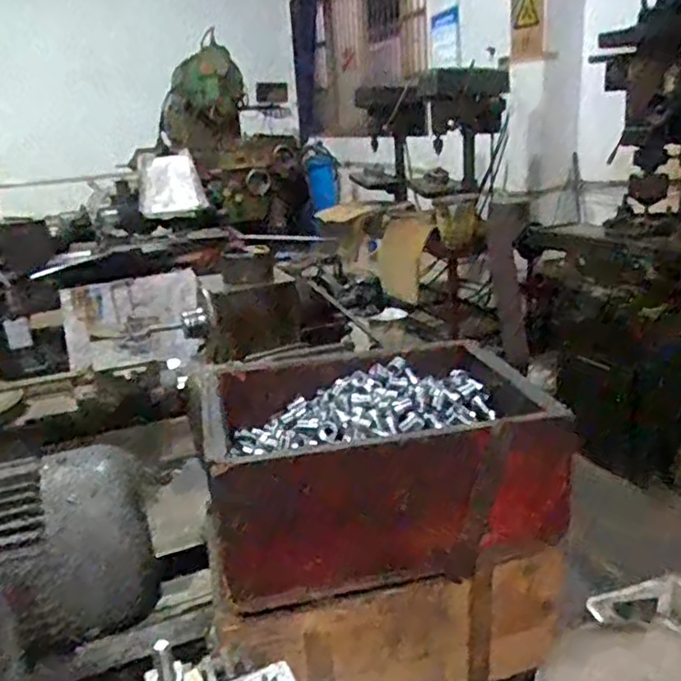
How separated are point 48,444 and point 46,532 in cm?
68.5

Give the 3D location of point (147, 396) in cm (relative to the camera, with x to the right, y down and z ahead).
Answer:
(-37.6, 11.0, 128.2)

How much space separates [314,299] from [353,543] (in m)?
0.81

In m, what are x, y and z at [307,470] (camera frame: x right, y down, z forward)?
(-0.030, 0.118, 0.596)

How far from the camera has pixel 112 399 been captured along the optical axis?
1202 millimetres

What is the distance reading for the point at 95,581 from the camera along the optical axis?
0.61 metres

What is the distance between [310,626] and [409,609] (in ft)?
0.33

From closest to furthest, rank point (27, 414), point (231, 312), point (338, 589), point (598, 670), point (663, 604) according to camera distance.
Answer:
point (598, 670), point (338, 589), point (663, 604), point (27, 414), point (231, 312)

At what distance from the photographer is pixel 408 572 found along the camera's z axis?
64.9 centimetres

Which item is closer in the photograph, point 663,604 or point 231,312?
point 663,604

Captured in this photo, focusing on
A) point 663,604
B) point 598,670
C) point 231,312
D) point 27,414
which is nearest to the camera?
point 598,670

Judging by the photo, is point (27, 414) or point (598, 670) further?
point (27, 414)

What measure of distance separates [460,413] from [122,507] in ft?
1.23

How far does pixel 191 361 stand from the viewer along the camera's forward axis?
4.697ft

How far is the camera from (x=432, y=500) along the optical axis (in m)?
0.63

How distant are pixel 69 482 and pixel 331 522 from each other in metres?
0.26

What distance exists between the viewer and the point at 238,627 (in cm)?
61.7

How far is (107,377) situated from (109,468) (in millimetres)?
556

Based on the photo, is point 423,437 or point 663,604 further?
point 663,604

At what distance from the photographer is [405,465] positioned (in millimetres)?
614

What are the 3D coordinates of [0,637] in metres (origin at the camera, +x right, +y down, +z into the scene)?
(-0.283, 0.247, 0.547)

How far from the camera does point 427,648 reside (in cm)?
68.2

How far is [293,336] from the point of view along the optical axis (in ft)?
4.57
